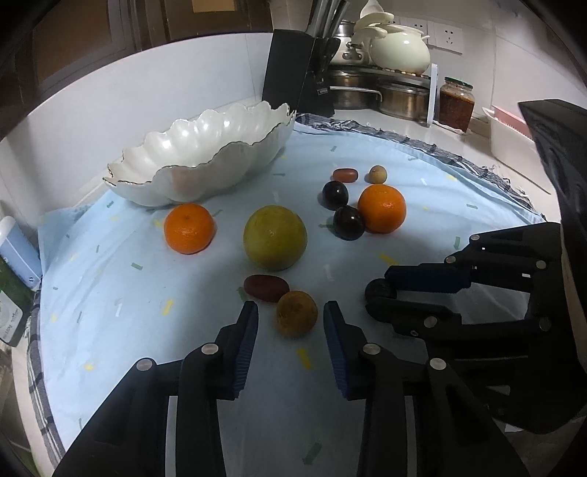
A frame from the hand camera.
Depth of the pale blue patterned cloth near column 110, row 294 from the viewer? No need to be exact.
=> It's about 16 cm away.
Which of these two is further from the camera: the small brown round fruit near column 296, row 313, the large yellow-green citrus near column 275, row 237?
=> The large yellow-green citrus, I'd say.
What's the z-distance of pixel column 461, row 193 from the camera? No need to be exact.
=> Its depth is about 21 cm.
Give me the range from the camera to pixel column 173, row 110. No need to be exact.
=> That's 34 cm.
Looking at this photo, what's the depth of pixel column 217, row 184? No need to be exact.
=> 22 cm or so.
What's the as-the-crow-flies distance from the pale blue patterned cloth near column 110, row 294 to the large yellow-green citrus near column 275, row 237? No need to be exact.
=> Just about 17 cm.
